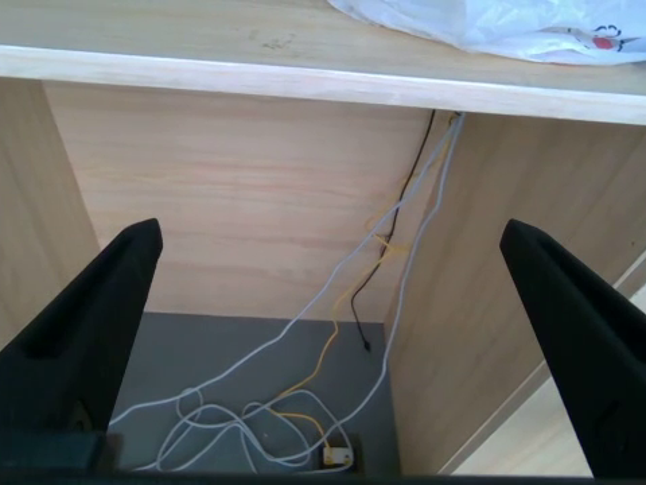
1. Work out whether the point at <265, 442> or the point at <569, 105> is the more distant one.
The point at <265, 442>.
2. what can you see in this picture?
there are black gripper fingers, wooden panels, a few cables, a dark grey floor and a white plastic bag.
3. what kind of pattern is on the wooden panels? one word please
grain
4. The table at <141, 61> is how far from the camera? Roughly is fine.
26 centimeters.
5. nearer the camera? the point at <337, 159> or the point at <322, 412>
The point at <337, 159>.
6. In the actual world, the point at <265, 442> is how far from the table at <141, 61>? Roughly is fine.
96 centimeters.
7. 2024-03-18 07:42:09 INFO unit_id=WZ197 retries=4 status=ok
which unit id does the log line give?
the unit id in the log is WZ197.
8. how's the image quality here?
a bit soft and grainy
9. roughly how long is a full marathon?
a marathon is about 42.2 kilometres long.
